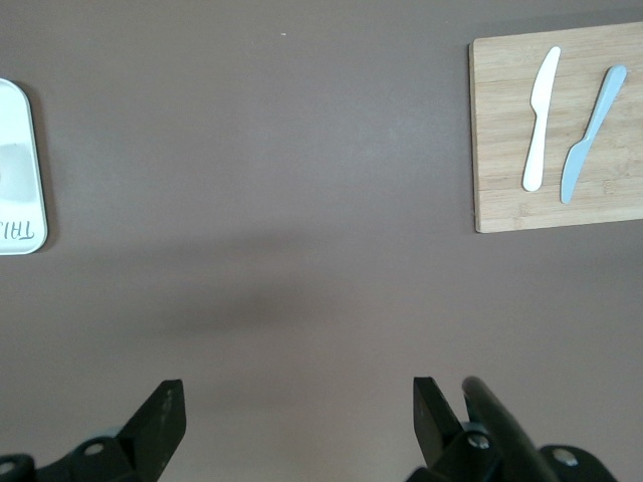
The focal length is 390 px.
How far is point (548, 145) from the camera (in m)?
0.481
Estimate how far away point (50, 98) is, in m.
0.484
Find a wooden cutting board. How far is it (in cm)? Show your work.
Location: (505, 62)
Edges: (555, 31), (562, 225)
Apparent span = sqrt((562 - 555)^2 + (225 - 31)^2) = 194 px
Real span: about 23.6 cm
Distance from the camera = focal length * real span / apparent span = 390 * 23.6 / 194 = 47.4 cm
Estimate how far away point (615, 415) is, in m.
0.554
